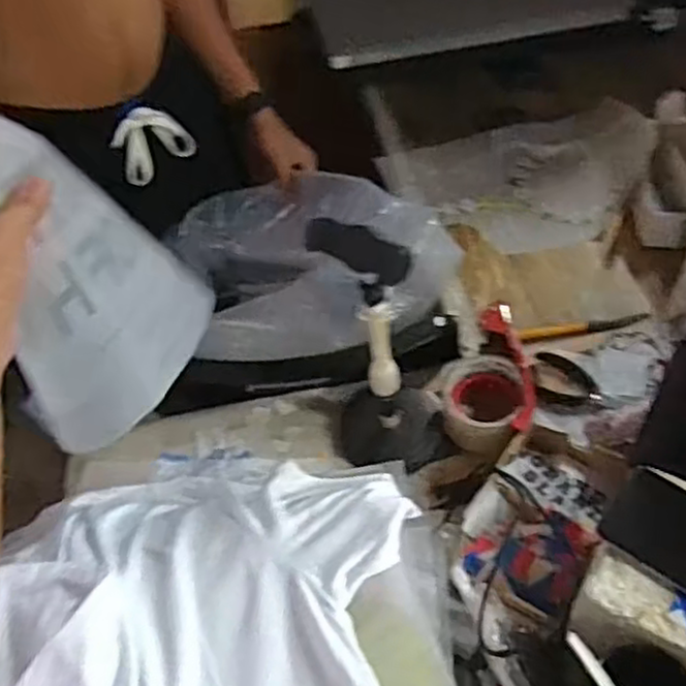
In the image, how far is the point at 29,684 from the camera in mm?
403

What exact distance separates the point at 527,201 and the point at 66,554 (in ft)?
2.597

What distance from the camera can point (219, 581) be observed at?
18.41 inches

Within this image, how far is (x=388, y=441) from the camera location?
77.9 cm

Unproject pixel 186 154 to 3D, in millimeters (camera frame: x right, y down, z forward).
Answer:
(-205, -246, 1015)

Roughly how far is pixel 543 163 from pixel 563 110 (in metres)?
0.238

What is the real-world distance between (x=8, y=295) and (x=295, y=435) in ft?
1.351

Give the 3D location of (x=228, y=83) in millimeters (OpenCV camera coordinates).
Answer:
(-153, -350, 1050)

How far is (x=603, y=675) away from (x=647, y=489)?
153mm

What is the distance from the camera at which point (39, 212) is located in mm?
492

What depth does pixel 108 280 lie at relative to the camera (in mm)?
563

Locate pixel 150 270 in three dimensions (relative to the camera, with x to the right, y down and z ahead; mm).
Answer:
(-158, -59, 629)

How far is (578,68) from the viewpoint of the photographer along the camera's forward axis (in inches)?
51.26

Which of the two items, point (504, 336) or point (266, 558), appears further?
point (504, 336)

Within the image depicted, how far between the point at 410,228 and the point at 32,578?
605 mm

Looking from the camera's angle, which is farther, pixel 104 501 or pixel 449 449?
pixel 449 449

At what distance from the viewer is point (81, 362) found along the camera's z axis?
549 millimetres

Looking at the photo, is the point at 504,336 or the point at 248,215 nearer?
the point at 504,336

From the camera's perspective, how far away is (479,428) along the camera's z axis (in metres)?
0.738

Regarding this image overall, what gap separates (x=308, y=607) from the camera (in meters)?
0.446

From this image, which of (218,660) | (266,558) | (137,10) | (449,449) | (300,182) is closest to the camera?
(218,660)

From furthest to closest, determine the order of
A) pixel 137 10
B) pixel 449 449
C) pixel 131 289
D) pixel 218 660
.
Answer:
pixel 137 10 > pixel 449 449 > pixel 131 289 > pixel 218 660

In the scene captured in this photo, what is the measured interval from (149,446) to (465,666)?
408 millimetres
